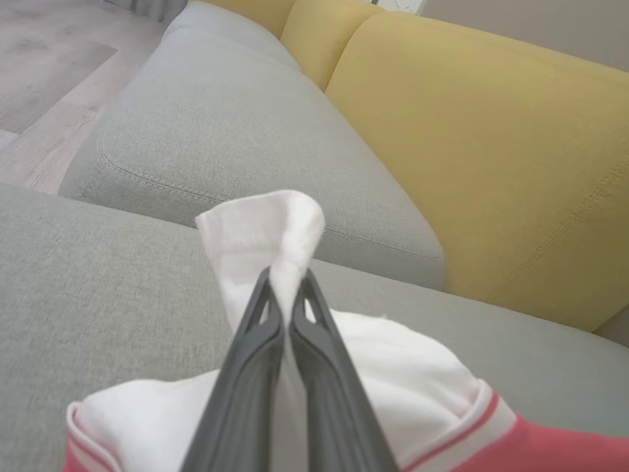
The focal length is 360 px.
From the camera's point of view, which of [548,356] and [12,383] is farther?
[548,356]

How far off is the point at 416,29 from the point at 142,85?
0.763m

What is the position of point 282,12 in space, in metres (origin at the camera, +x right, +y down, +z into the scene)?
(-0.206, -1.448, 2.330)

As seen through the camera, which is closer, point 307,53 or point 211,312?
point 211,312

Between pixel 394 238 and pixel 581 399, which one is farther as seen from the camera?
pixel 394 238

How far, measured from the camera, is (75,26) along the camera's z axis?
6.070ft

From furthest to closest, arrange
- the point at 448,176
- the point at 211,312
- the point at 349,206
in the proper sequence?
the point at 448,176 > the point at 349,206 > the point at 211,312

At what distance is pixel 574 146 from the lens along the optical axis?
52.0 cm

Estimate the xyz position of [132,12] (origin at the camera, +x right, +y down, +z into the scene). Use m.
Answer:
(-1.491, -1.846, 2.838)

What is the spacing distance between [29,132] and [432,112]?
40.98 inches

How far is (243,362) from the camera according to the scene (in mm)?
71

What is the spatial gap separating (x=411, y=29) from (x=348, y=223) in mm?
784

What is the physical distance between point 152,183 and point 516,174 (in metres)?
0.532

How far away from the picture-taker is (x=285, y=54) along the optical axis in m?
1.690

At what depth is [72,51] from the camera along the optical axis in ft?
5.046

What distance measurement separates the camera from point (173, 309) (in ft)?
0.660

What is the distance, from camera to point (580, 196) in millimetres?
508

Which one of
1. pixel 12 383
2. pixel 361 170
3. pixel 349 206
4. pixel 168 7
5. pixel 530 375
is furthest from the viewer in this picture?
pixel 168 7

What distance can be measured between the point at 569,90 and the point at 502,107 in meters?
0.103

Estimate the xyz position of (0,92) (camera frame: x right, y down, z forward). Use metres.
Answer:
(-0.962, -0.444, 1.007)

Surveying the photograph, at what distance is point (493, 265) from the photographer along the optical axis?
0.589 m

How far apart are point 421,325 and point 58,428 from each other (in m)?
0.257

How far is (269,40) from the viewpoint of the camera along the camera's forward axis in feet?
6.129
